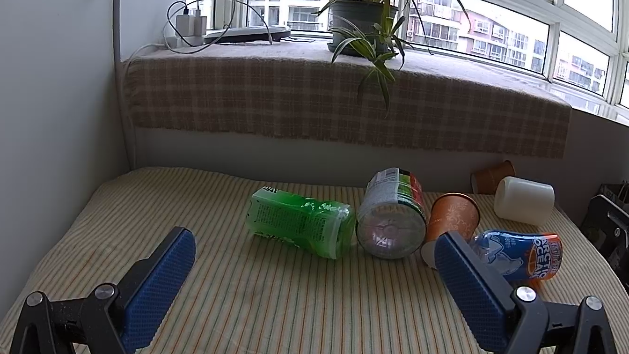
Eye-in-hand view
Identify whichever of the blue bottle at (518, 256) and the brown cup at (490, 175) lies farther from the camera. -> the brown cup
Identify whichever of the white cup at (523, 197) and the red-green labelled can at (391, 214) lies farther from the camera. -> the white cup
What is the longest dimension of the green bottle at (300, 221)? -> 124 millimeters
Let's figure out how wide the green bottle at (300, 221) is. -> 55 millimeters
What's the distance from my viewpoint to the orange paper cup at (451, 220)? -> 305 millimeters
